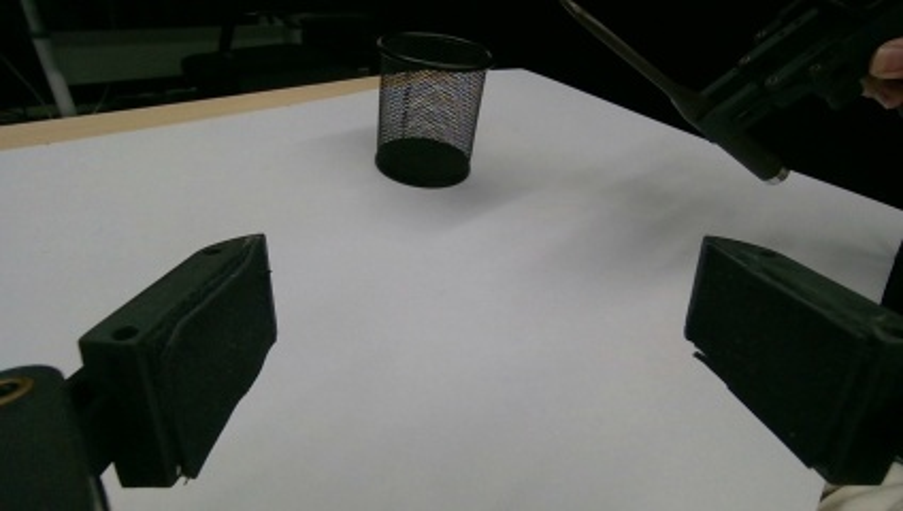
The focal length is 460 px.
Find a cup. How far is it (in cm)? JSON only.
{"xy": [433, 64], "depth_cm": 31.6}
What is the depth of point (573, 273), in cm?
31.5
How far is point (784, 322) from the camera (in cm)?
7.8
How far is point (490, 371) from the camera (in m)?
0.238
